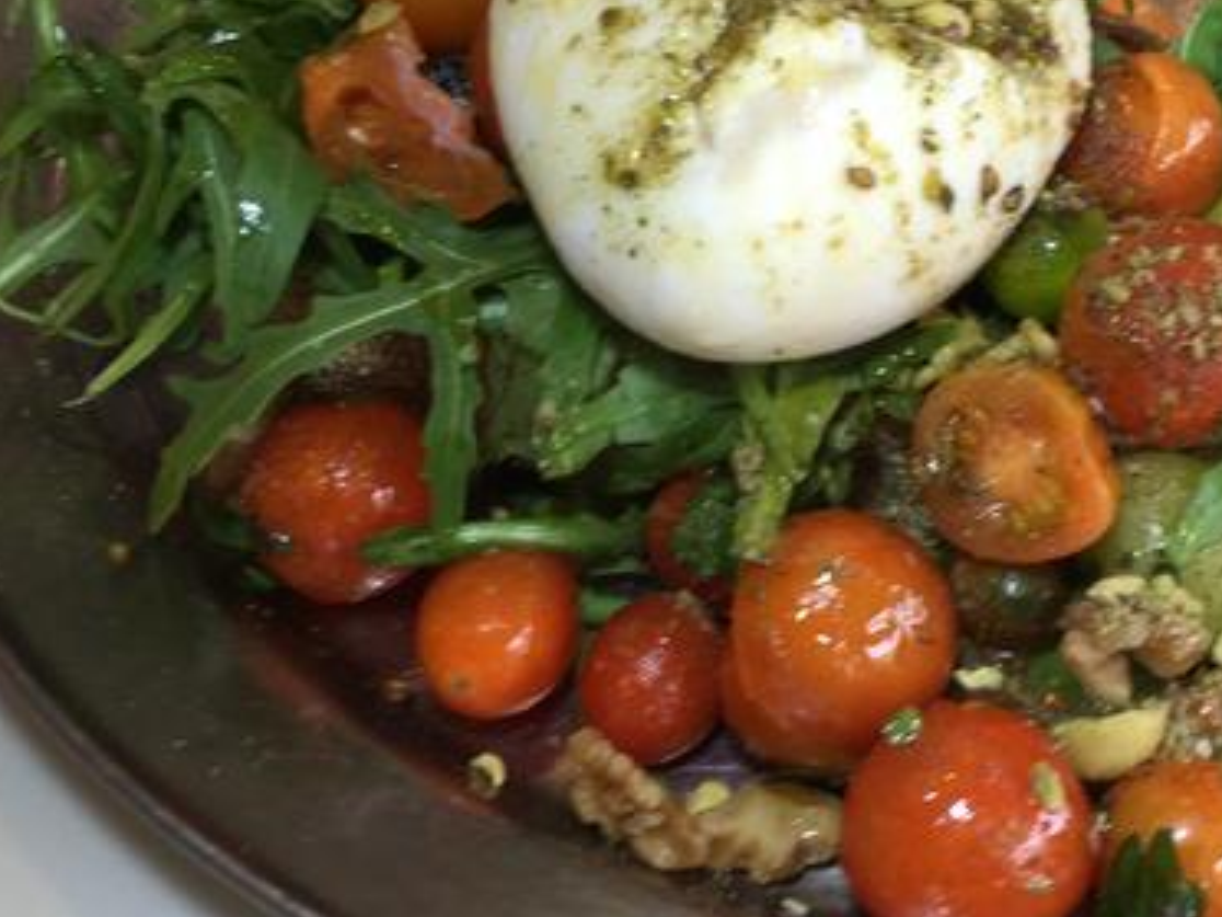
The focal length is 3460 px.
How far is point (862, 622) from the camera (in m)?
0.386
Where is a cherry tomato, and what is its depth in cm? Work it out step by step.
Position in the image: (836, 639)
Opposite edges: (770, 760), (891, 527)
Apparent span = sqrt((891 - 770)^2 + (760 - 527)^2) = 263 px
True span: about 3.0 cm
Distance from the camera = focal length * true span / apparent span = 3460 * 3.0 / 263 = 39.5 cm
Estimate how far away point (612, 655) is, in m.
0.397
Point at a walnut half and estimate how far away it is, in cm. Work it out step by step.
Position in the image: (707, 833)
Opposite edges: (563, 783), (836, 849)
Apparent span = sqrt((836 - 563)^2 + (849 - 783)^2) = 281 px
True span: about 3.1 cm
Distance from the camera = focal length * true span / apparent span = 3460 * 3.1 / 281 = 38.2 cm
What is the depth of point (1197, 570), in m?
0.405
